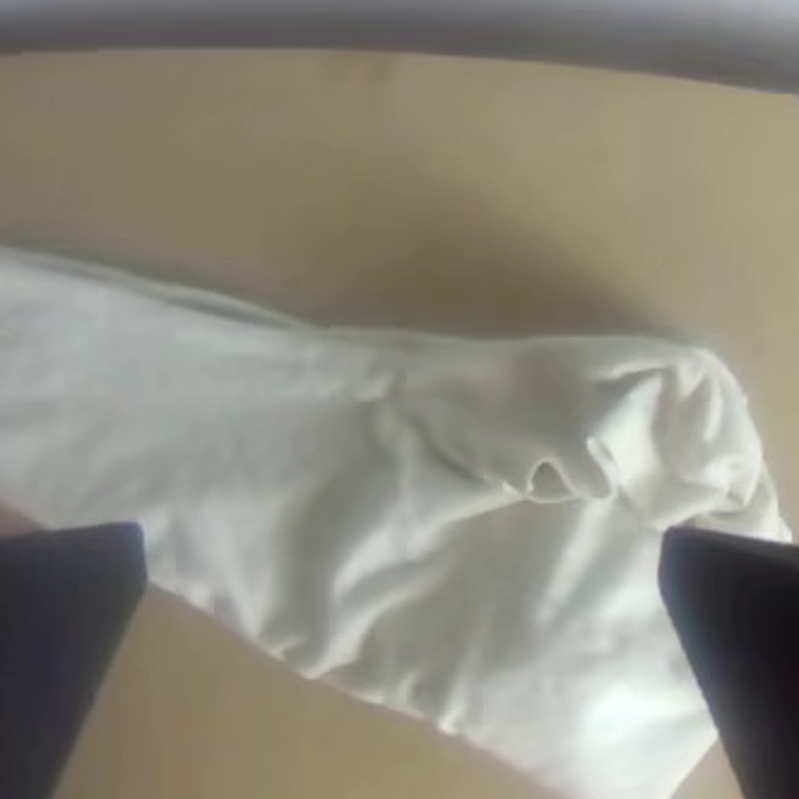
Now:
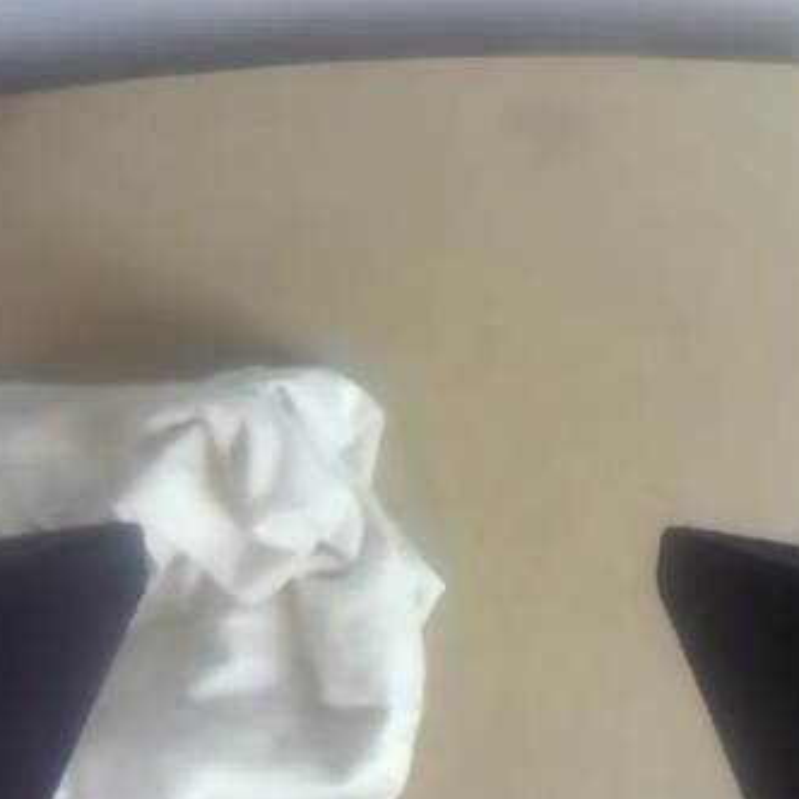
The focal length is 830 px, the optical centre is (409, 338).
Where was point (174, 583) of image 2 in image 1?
[625, 545]
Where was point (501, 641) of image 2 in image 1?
out of view
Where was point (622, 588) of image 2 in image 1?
out of view
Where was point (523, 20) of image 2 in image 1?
out of view
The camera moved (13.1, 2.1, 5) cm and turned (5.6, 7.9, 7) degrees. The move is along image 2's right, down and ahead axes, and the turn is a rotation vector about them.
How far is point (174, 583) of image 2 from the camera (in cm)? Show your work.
In image 1: (625, 545)
Lens distortion: too large to triangulate
Depth ≈ 25.8 cm
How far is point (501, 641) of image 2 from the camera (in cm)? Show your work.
In image 1: out of view, so can't triangulate
Depth ≈ 27.8 cm
